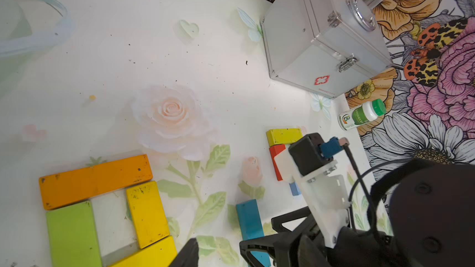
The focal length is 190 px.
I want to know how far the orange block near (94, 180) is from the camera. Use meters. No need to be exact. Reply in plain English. It's about 0.18 metres away.
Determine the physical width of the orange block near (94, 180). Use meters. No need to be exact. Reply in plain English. The orange block near (94, 180): about 0.03 metres.
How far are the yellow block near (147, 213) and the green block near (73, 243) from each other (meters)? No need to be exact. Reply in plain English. Around 0.06 metres, point to point.
